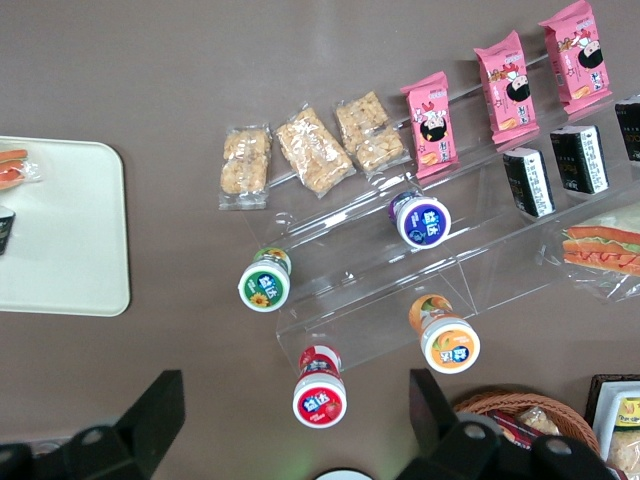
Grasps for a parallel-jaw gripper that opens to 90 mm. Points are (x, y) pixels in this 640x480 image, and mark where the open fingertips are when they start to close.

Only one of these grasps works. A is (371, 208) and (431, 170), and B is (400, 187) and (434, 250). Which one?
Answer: B

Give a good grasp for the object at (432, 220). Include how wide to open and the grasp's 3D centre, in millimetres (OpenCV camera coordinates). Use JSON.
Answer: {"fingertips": [[398, 245], [438, 191]], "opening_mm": 76, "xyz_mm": [106, -25, 439]}

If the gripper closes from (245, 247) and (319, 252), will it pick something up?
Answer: No

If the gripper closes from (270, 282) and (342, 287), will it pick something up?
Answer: No

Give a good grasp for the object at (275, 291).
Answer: [[237, 268], [297, 292]]

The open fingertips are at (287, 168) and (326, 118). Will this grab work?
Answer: Yes

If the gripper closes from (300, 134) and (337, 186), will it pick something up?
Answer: No

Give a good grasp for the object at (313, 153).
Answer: [[299, 185], [339, 136]]

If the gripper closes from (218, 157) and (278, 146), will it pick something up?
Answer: Yes

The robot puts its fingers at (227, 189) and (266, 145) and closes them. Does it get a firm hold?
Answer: No

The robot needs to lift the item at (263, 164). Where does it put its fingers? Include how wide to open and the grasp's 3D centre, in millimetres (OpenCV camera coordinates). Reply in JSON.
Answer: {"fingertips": [[217, 166], [276, 168]], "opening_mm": 83, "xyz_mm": [-109, -103, 542]}

